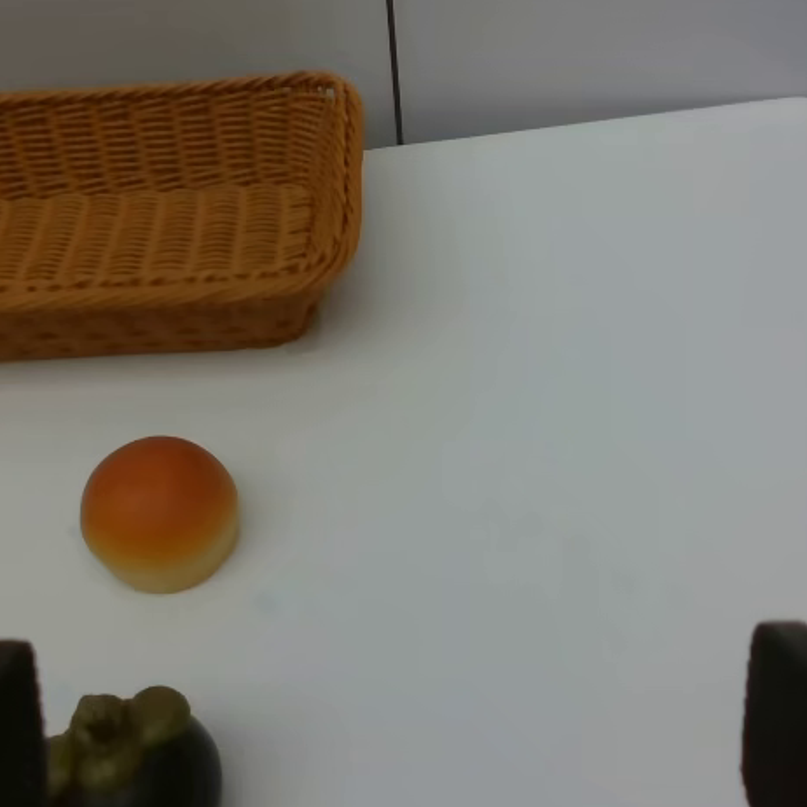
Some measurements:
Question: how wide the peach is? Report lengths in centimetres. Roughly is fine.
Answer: 7

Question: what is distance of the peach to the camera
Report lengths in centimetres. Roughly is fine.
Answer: 43

